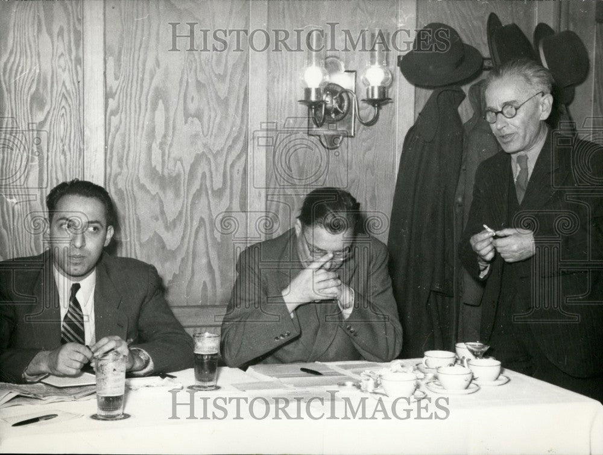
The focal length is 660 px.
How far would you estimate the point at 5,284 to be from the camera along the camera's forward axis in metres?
2.44

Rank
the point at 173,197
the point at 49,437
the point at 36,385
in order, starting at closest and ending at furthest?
the point at 49,437 < the point at 36,385 < the point at 173,197

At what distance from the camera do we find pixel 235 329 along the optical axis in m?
2.40

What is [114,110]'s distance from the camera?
10.6ft

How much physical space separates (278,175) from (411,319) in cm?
100

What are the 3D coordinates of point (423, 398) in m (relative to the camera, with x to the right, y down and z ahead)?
(0.33, 0.46, 1.79)

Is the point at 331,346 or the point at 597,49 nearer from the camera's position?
the point at 331,346

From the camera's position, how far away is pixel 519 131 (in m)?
3.00

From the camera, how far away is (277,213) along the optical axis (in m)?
3.47

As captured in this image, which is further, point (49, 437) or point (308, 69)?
point (308, 69)

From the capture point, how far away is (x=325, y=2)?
3.49m

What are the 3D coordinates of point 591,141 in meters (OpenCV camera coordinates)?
(1.50, -0.44, 3.43)

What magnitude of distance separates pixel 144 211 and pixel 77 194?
72 centimetres

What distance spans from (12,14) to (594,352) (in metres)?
3.02

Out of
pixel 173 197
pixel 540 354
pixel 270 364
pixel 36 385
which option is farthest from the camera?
pixel 173 197

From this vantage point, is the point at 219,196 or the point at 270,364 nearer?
the point at 270,364

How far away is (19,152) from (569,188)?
252 centimetres

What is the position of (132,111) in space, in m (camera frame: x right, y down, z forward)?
(-0.83, -0.57, 3.25)

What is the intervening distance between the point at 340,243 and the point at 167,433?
117 cm

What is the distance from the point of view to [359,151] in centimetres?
356

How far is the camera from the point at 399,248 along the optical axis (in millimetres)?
3334

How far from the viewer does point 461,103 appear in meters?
3.58

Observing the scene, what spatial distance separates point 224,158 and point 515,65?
1473 mm
